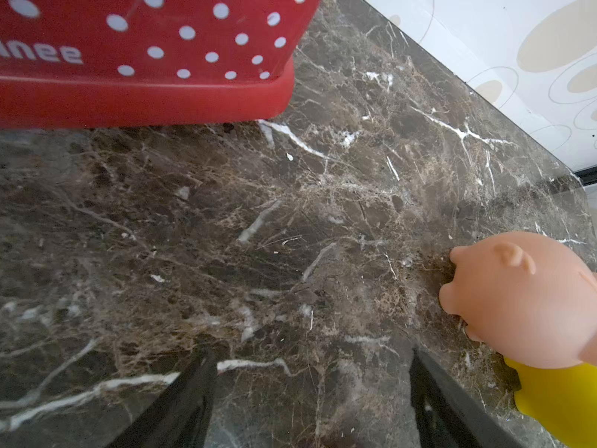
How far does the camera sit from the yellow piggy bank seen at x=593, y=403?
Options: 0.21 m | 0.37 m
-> 0.21 m
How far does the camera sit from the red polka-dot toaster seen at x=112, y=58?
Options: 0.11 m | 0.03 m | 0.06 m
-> 0.11 m
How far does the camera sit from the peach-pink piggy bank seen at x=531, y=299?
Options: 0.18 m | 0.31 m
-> 0.18 m
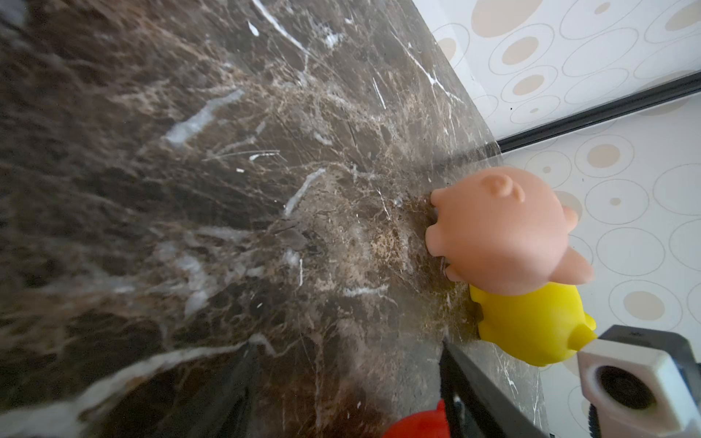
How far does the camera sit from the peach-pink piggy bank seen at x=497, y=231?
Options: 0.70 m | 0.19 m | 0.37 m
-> 0.19 m
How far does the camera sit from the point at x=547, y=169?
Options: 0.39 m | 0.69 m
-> 0.69 m
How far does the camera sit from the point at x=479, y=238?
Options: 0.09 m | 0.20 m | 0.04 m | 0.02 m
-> 0.20 m
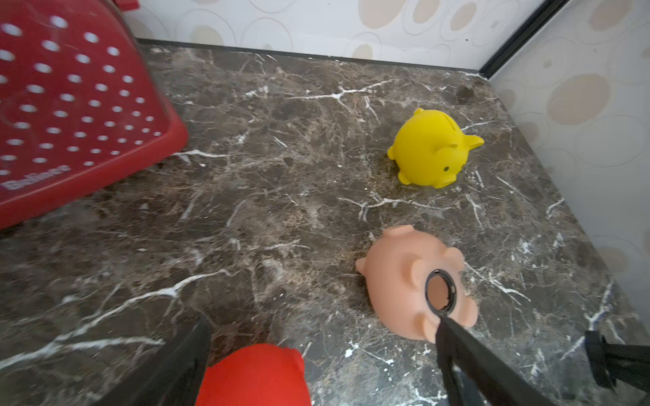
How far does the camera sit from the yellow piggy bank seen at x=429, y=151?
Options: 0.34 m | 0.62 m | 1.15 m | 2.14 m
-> 0.34 m
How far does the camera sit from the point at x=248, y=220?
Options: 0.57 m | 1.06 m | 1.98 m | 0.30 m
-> 0.30 m
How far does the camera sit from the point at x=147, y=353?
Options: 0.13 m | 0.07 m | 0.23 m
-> 0.23 m
